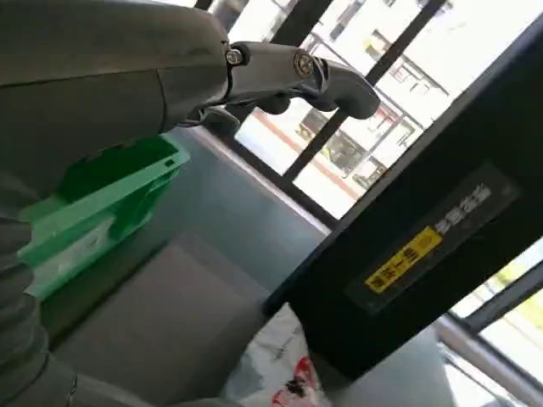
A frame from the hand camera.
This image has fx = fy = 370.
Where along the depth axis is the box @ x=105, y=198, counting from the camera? Approximately 265mm.
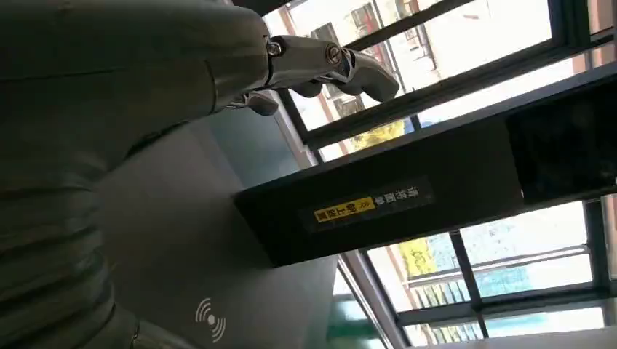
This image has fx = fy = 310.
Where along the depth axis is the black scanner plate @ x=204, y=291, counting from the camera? Approximately 345mm.
